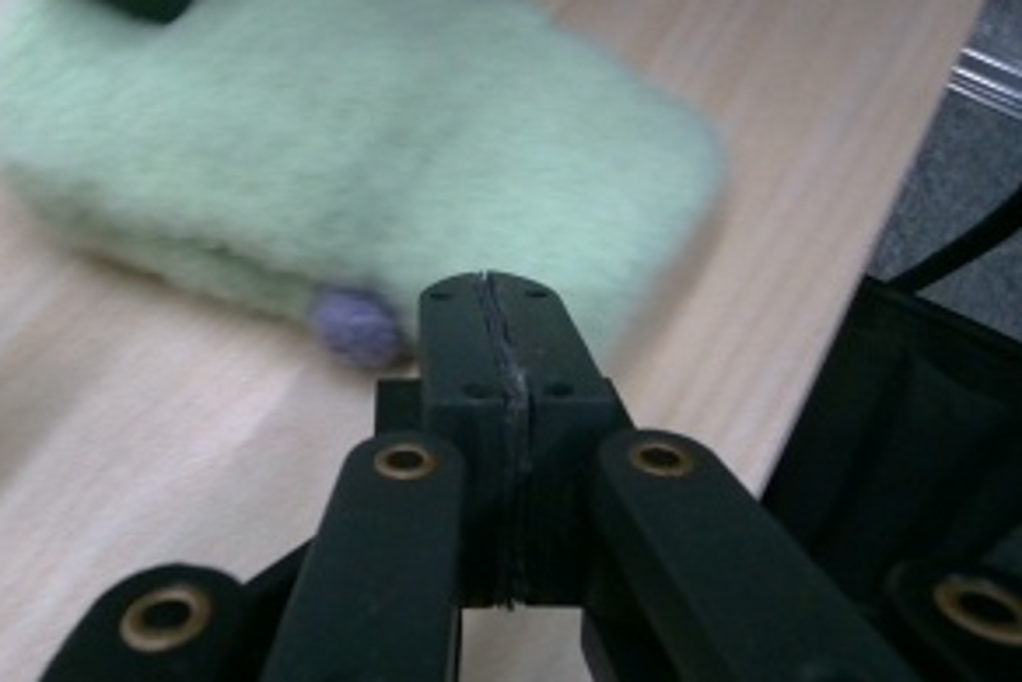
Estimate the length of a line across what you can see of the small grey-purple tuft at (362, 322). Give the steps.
Actual size ~ 1.2 cm
Endpoints: (344, 359), (377, 293)
Size in pixels = sqrt((377 - 344)**2 + (359 - 293)**2) = 74 px
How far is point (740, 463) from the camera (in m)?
0.12
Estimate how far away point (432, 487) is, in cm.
6.5
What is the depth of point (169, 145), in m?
0.11
